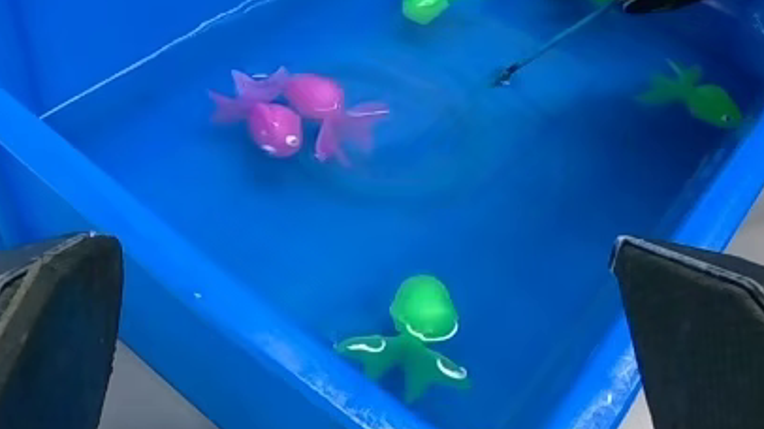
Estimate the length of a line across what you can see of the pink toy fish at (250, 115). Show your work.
True size ≈ 2.8 cm
Opposite edges: (213, 118), (294, 112)
Size in pixels = √((294 − 213)² + (118 − 112)²) = 81 px
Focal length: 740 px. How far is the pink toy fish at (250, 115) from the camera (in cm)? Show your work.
Distance = focal length × true size ÷ size in pixels = 740 × 2.8 ÷ 81 = 25.6 cm
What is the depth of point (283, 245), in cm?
22.5
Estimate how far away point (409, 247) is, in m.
0.230
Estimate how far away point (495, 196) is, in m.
0.247
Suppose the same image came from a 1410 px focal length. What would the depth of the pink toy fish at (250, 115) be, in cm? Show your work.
Distance = focal length × true size ÷ size in pixels = 1410 × 2.8 ÷ 81 = 48.7 cm
